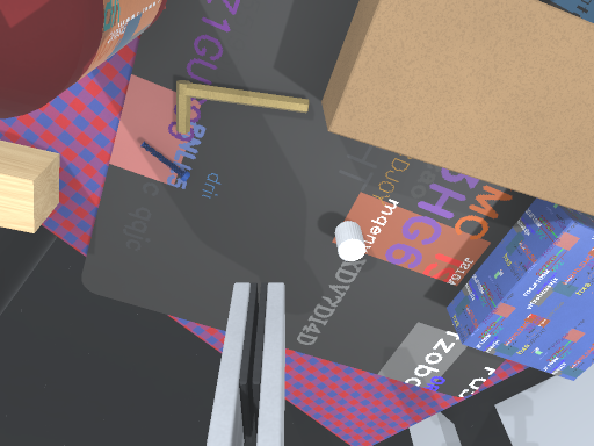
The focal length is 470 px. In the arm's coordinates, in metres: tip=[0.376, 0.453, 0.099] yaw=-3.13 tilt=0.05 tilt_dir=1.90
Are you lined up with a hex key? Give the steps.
Hex key: at (229, 96)
Where the gripper would land: (270, 136)
Error right in the image ~ -0.021 m
Error up in the image ~ 0.025 m
Image right, in the arm's axes = (cos(yaw), sin(yaw)) = (cos(-3.13), sin(-3.13)) = (-1.000, -0.012)
Image up, in the arm's axes = (-sin(yaw), cos(yaw)) = (0.012, -1.000)
Move = error right * image right + error up * image up = -0.021 * (-1.000, -0.012) + 0.025 * (0.012, -1.000) = (0.021, -0.025) m
Goal = tip + move = (0.376, 0.453) + (0.021, -0.025) = (0.397, 0.428) m
Distance to move = sqrt(0.021**2 + (-0.025)**2) = 0.033 m
Lined up (within 0.02 m)? 0.033 >= 0.02, so no
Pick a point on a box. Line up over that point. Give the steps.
Box: at (473, 91)
Where the gripper would land: (270, 136)
Error right in the image ~ 0.091 m
Error up in the image ~ 0.039 m
Image right, in the arm's axes = (cos(yaw), sin(yaw)) = (cos(-3.13), sin(-3.13)) = (-1.000, -0.012)
Image up, in the arm's axes = (-sin(yaw), cos(yaw)) = (0.012, -1.000)
Move = error right * image right + error up * image up = 0.091 * (-1.000, -0.012) + 0.039 * (0.012, -1.000) = (-0.091, -0.040) m
Goal = tip + move = (0.376, 0.453) + (-0.091, -0.040) = (0.285, 0.413) m
Distance to move = sqrt((-0.091)**2 + (-0.040)**2) = 0.099 m
Lined up already (within 0.02 m)? 0.099 >= 0.02, so no
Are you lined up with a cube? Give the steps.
Cube: at (27, 186)
Where the gripper would land: (270, 136)
Error right in the image ~ -0.125 m
Error up in the image ~ -0.013 m
Image right, in the arm's axes = (cos(yaw), sin(yaw)) = (cos(-3.13), sin(-3.13)) = (-1.000, -0.012)
Image up, in the arm's axes = (-sin(yaw), cos(yaw)) = (0.012, -1.000)
Move = error right * image right + error up * image up = -0.125 * (-1.000, -0.012) + (-0.013) * (0.012, -1.000) = (0.125, 0.014) m
Goal = tip + move = (0.376, 0.453) + (0.125, 0.014) = (0.501, 0.467) m
Distance to move = sqrt(0.125**2 + 0.014**2) = 0.126 m
Lined up (within 0.02 m)? 0.126 >= 0.02, so no
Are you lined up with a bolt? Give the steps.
Bolt: at (166, 162)
Where the gripper would land: (270, 136)
Error right in the image ~ -0.059 m
Error up in the image ~ -0.012 m
Image right, in the arm's axes = (cos(yaw), sin(yaw)) = (cos(-3.13), sin(-3.13)) = (-1.000, -0.012)
Image up, in the arm's axes = (-sin(yaw), cos(yaw)) = (0.012, -1.000)
Move = error right * image right + error up * image up = -0.059 * (-1.000, -0.012) + (-0.012) * (0.012, -1.000) = (0.059, 0.013) m
Goal = tip + move = (0.376, 0.453) + (0.059, 0.013) = (0.435, 0.466) m
Distance to move = sqrt(0.059**2 + 0.013**2) = 0.060 m
Lined up (within 0.02 m)? 0.060 >= 0.02, so no
